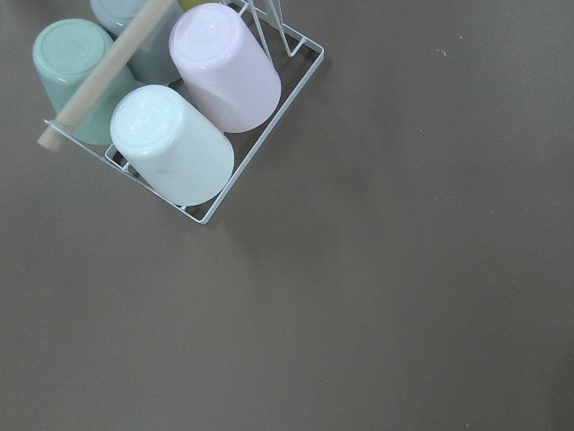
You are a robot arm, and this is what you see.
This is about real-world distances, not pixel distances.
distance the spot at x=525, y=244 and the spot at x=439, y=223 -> 8.4 centimetres.
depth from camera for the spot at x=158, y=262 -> 43.1 centimetres.
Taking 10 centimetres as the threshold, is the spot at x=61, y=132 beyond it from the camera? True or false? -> True.
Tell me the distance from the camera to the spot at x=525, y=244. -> 40.7 centimetres.
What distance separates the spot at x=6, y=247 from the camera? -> 44.7 centimetres.
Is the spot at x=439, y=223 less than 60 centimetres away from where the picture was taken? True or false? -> True.
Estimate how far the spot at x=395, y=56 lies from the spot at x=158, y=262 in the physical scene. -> 33.3 centimetres.
